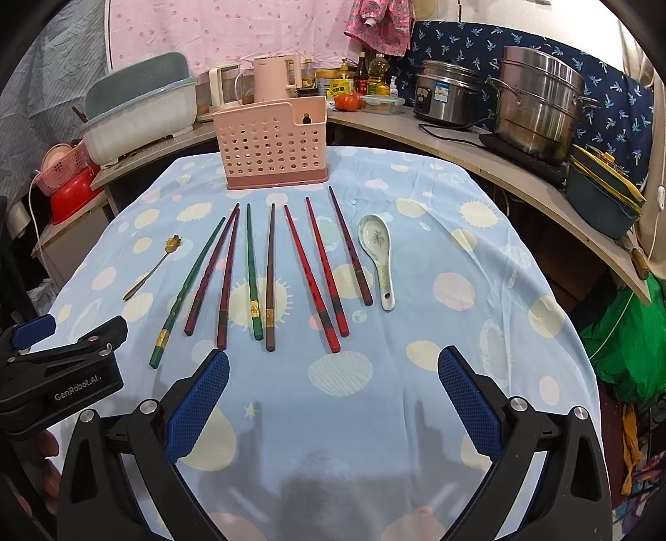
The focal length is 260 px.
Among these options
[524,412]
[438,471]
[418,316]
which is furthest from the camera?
[418,316]

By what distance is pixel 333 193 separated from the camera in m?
0.381

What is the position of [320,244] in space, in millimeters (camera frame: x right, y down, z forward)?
(-17, -42, 296)

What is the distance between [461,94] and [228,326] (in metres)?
0.984

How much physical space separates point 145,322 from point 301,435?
19.4 centimetres

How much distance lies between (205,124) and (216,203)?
1.956 feet

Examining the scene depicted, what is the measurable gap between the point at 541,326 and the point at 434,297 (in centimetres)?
12.9

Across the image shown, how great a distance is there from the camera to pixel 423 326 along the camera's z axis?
0.716 ft

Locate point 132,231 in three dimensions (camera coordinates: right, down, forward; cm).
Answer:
(-34.7, -8.4, 33.6)

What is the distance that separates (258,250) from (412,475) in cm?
27.2

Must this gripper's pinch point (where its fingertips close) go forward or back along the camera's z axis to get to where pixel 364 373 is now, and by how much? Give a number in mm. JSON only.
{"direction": "forward", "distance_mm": 59}

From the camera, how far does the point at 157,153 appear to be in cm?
51.1

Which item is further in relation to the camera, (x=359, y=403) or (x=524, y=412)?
(x=359, y=403)

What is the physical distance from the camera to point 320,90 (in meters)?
0.929

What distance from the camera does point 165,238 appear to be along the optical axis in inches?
12.58

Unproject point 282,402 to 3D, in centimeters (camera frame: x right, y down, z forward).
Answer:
(-3.8, 8.9, 17.1)

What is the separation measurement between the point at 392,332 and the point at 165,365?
0.666 ft

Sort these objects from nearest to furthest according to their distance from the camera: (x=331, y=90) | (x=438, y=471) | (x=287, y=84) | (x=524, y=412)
(x=524, y=412), (x=438, y=471), (x=287, y=84), (x=331, y=90)

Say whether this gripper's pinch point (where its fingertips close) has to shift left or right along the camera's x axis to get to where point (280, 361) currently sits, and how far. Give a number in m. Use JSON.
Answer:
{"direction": "left", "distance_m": 0.045}

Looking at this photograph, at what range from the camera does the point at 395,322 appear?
0.223 metres

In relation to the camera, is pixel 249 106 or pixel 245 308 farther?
pixel 249 106

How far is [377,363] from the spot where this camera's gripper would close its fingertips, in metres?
0.078

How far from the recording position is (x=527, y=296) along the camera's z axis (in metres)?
0.226

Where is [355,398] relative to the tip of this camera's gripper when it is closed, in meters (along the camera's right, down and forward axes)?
(0.013, 0.049, 0.045)

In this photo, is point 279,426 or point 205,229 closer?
point 279,426

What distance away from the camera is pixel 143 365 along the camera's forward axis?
178 mm

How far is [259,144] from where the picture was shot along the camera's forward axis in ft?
1.193
